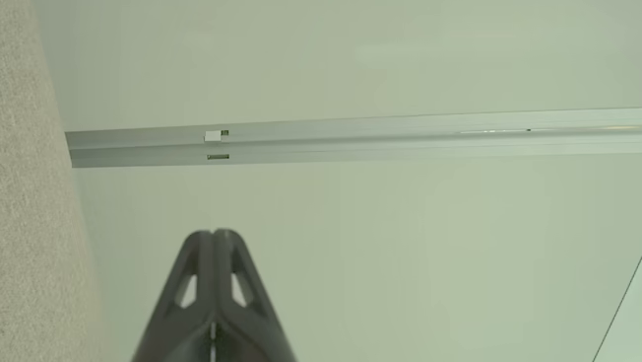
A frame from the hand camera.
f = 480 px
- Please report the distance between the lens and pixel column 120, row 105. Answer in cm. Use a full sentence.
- The distance between the lens and pixel column 120, row 105 is 63.3cm.
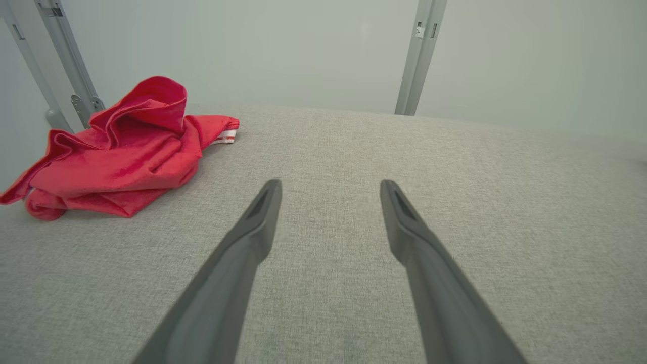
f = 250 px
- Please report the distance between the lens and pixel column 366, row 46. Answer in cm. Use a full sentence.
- The distance between the lens and pixel column 366, row 46 is 62.2cm.
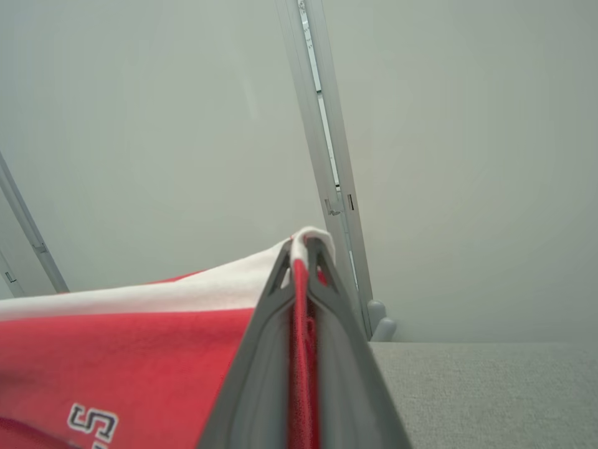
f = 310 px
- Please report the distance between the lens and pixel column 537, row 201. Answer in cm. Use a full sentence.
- The distance between the lens and pixel column 537, row 201 is 48.2cm.
